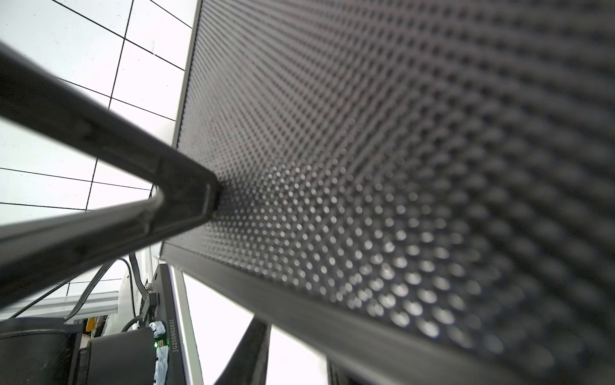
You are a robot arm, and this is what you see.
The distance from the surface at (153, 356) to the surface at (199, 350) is 0.06 m.
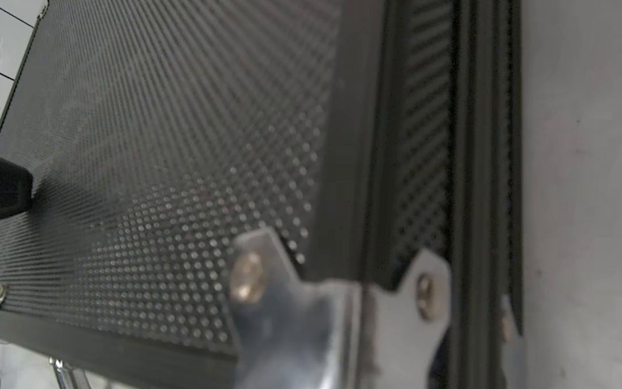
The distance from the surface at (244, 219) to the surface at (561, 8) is 0.09 m.
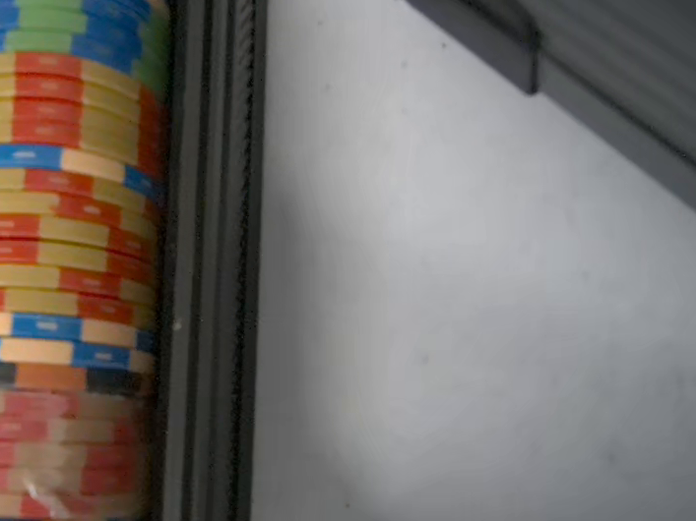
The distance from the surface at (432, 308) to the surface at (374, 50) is 0.05 m.
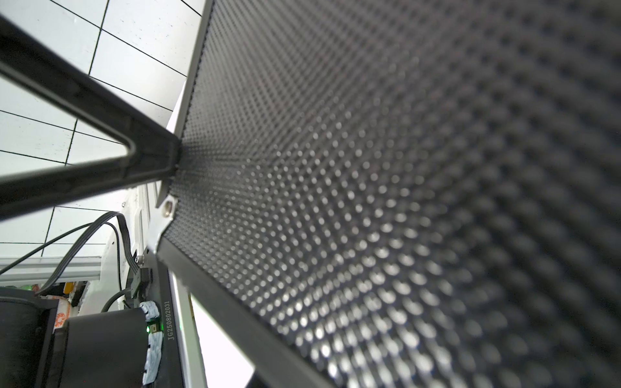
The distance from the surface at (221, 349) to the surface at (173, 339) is 0.06 m.
